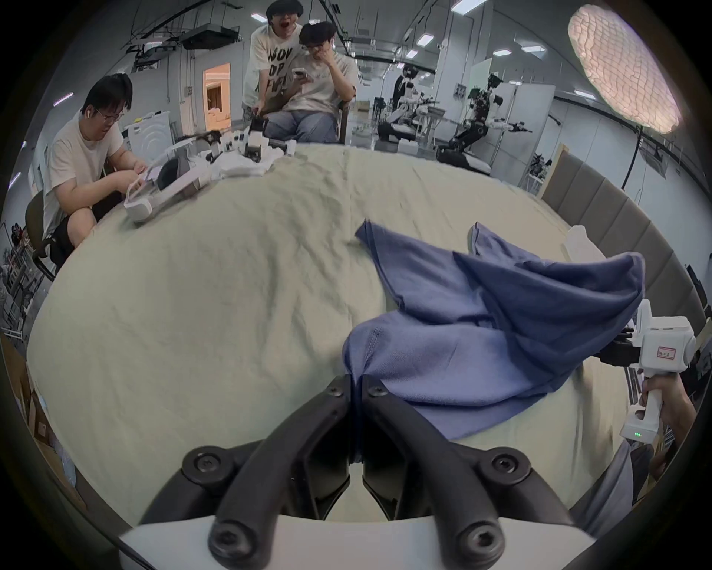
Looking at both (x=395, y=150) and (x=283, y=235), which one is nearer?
(x=283, y=235)

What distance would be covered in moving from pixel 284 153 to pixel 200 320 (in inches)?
26.95

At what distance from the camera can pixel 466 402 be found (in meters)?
0.160

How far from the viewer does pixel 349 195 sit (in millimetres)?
425

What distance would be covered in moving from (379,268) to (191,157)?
582 millimetres

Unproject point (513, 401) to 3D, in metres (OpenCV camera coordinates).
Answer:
(0.175, 0.130, 0.169)

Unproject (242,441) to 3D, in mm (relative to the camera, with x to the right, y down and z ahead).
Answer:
(-97, 133, 129)

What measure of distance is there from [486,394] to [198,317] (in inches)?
12.75

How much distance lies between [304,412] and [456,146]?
9.528 ft

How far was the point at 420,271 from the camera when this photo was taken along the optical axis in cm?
28.0

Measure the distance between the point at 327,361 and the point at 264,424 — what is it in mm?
84

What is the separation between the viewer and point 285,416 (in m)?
0.151

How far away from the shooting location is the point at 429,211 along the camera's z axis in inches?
16.72

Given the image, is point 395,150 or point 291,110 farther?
point 395,150

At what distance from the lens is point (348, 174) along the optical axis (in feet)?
1.694

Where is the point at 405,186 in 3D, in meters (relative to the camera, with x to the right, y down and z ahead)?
(0.130, -0.259, 0.505)

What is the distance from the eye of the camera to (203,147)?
1.766 ft

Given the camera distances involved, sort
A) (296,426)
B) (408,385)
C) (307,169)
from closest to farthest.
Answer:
(296,426), (408,385), (307,169)

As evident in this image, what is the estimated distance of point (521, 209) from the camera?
1.980ft

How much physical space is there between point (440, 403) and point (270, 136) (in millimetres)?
1281

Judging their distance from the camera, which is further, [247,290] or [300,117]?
[300,117]

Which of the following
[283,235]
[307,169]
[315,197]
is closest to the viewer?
[283,235]

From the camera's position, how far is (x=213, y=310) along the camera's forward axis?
20.9cm
